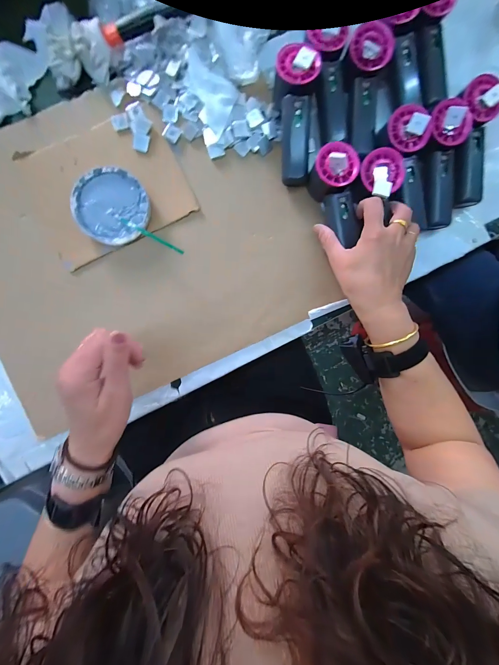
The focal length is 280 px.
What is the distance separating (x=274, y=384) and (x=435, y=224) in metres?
0.38

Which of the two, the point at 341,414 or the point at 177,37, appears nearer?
the point at 177,37

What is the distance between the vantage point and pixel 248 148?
1.310ft

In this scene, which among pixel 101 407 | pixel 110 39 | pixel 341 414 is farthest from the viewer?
pixel 341 414

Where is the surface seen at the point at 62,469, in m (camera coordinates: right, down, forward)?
(-0.190, 0.139, 0.281)

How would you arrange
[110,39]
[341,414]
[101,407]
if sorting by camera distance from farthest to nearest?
[341,414] > [110,39] > [101,407]

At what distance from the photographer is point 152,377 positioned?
39.9 centimetres

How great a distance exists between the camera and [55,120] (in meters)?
0.39

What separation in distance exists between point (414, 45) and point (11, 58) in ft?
1.82

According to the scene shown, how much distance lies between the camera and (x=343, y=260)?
1.152ft

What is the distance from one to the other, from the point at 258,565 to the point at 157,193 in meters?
0.43

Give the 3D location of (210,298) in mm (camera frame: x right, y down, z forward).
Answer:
(-56, -49, 400)

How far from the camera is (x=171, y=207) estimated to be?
0.39 meters

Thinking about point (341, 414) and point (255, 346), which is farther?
point (341, 414)

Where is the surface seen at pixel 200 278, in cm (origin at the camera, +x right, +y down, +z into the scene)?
(-7.1, -7.8, 39.9)

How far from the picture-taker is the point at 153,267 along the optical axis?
1.304ft

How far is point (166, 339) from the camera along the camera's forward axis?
0.40 meters

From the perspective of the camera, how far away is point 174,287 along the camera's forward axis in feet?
1.32

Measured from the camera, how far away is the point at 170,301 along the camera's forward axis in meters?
0.40

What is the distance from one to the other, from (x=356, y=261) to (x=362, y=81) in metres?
0.26

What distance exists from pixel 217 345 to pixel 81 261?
0.23 m

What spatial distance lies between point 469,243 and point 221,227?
37.9cm

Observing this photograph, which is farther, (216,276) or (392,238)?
(216,276)
